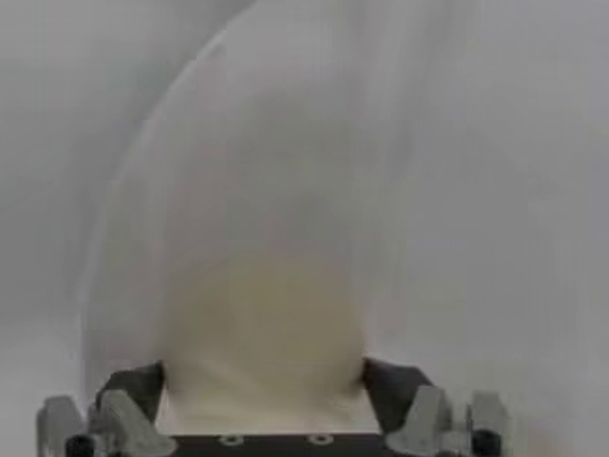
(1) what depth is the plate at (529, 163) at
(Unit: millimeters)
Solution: 263 millimeters
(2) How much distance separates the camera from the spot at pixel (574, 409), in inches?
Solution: 10.9 inches
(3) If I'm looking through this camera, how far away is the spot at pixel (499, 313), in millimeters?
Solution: 266 millimeters
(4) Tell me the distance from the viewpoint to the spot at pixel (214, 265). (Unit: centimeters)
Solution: 23.2 centimeters
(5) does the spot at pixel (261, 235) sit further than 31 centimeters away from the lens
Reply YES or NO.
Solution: NO
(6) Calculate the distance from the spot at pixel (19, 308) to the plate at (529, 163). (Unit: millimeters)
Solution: 211 millimeters
